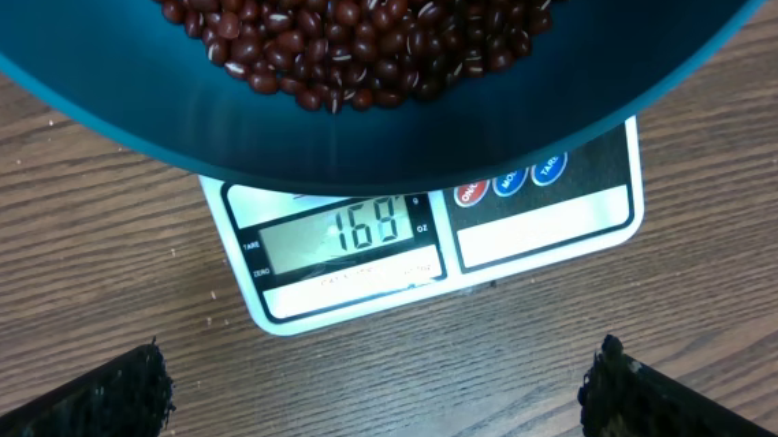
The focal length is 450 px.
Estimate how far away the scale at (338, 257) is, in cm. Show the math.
True size ≈ 15.3 cm
Edges: (228, 258), (641, 201)
Apparent size = √((641 - 228)² + (258 - 201)²) = 417 px
Depth = focal length · true size / apparent size = 450 · 15.3 / 417 = 16.5 cm
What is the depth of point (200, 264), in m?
0.175
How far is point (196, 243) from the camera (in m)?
0.174
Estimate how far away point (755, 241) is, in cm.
18.7
